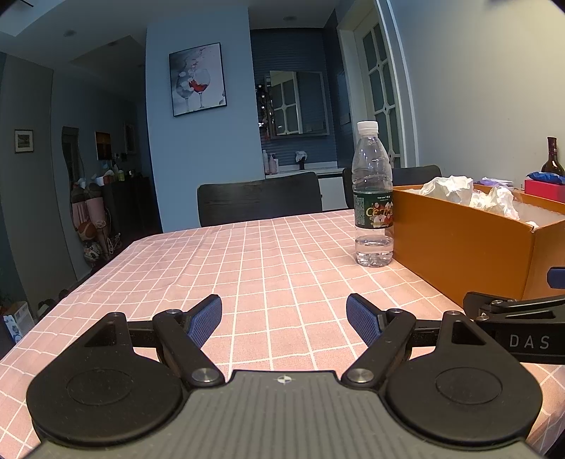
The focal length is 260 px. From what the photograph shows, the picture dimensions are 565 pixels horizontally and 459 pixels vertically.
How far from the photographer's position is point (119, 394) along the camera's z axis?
1.76 inches

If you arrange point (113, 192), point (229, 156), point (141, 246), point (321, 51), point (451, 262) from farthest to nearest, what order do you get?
point (113, 192) > point (321, 51) > point (229, 156) > point (141, 246) > point (451, 262)

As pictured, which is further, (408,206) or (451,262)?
(408,206)

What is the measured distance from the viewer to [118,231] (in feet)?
8.577

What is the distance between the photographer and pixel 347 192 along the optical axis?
0.933 metres

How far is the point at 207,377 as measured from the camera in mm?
60

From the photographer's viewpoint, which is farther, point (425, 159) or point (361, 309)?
point (425, 159)

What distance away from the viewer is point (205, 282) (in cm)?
40.7

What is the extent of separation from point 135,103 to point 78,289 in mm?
4354

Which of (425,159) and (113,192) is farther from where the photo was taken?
(113,192)

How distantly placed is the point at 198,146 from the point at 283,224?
4.991 feet

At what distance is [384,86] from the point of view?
1.586 m

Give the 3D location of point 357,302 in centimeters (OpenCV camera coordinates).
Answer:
(3.7, 3.4, 12.8)

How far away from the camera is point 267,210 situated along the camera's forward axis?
84.8 cm

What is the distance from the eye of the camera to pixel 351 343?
0.233 metres

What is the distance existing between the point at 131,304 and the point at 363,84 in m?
2.237

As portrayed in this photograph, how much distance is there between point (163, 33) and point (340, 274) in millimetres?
2427

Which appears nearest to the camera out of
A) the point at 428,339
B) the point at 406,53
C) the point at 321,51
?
the point at 428,339

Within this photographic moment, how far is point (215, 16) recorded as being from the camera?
1591mm

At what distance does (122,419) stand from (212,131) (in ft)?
6.927

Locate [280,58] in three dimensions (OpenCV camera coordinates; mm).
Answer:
(-40, -1794, 2231)

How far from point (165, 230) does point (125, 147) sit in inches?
89.55

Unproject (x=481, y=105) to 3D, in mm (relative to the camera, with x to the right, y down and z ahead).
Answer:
(766, -507, 714)
